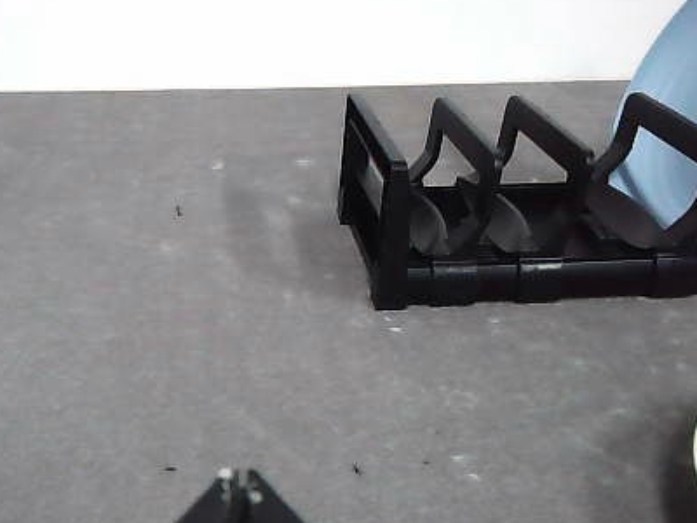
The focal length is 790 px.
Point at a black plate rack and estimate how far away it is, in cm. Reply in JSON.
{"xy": [476, 239], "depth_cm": 41.2}
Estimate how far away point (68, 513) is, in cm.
28.8
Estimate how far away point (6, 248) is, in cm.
46.6
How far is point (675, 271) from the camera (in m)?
0.409
